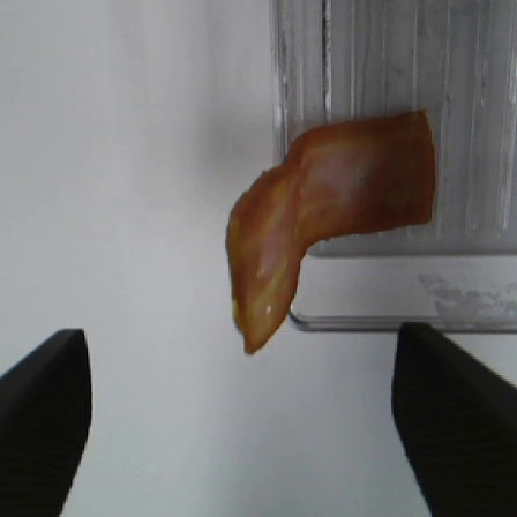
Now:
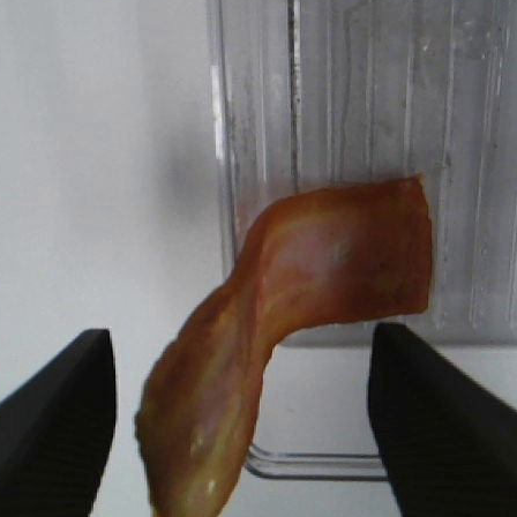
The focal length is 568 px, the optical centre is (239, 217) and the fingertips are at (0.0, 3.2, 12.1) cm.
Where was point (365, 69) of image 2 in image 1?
[381, 25]
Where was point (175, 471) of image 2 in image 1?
[249, 281]
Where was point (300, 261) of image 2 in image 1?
[329, 180]
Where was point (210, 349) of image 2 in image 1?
[270, 207]
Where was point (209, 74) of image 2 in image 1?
[263, 29]
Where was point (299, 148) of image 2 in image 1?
[328, 89]
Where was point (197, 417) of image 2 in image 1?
[262, 251]
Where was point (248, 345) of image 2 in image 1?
[292, 224]
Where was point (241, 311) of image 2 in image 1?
[289, 194]
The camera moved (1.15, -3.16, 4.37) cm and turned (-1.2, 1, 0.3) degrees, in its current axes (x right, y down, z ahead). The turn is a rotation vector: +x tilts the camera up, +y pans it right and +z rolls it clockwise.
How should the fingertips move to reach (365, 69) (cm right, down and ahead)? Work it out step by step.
Same point in image 1: (381, 25)
Lens distortion: small
Without the rotation = (381, 25) rotated by (1.2, -1, -0.3) degrees = (370, 12)
Disparity in y = 12 - 69 = -57 px
Pixels from centre = 12 - 217 = -205 px
Depth = (focal length * move down - pixels from centre * move ahead) / disparity = (568 * (-3.16) - (-205) * 4.37) / (-57) = (-1794.88 - (-895.85)) / (-57) = -899.03 / (-57) = 15.8 cm
Right of the camera = (x - centre x) * depth / focal length = (365 - 239) * 15.8 / 568 = 3.5 cm
Down from the camera = (y - centre y) * depth / focal length = (69 - 217) * 15.8 / 568 = -4.1 cm
Offset = (right, down, depth) - fingertips = (3.5, -4.1, 15.8) - (0.0, 3.2, 12.1) = (3.5, -7.3, 3.7) cm
Between the fingers? no
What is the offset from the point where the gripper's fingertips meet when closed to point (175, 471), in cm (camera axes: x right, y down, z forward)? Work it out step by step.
Same point in image 1: (249, 281)
Lens distortion: small
Without the rotation = (249, 281) rotated by (1.2, -1, -0.3) degrees = (239, 269)
Disparity in y = 269 - 471 = -202 px
Pixels from centre = 269 - 217 = 52 px
Depth = (focal length * move down - pixels from centre * move ahead) / disparity = (568 * (-3.16) - 52 * 4.37) / (-202) = (-1794.88 - 227.24) / (-202) = -2022.12 / (-202) = 10.0 cm
Right of the camera = (x - centre x) * depth / focal length = (175 - 239) * 10.0 / 568 = -1.1 cm
Down from the camera = (y - centre y) * depth / focal length = (471 - 217) * 10.0 / 568 = 4.5 cm
Offset = (right, down, depth) - fingertips = (-1.1, 4.5, 10.0) - (0.0, 3.2, 12.1) = (-1.1, 1.3, -2.1) cm
Between the fingers? yes
